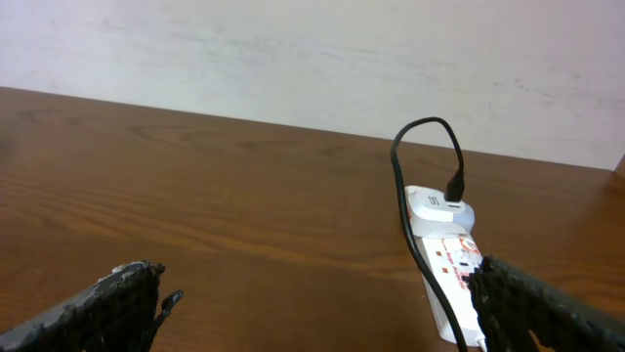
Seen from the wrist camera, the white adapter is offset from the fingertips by 14 centimetres right.
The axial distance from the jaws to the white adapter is 21 centimetres.
